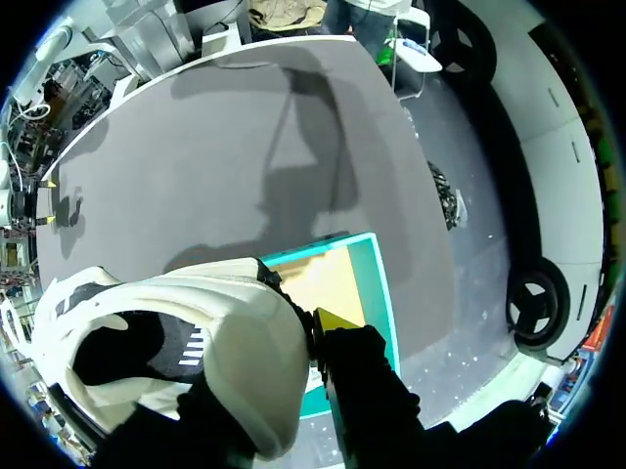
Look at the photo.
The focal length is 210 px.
estimated depth of pixel (425, 334): 43.1 centimeters
estimated depth of pixel (201, 220): 40.0 centimeters
estimated depth of pixel (211, 232): 40.1 centimeters
estimated depth of pixel (379, 259): 28.7 centimeters
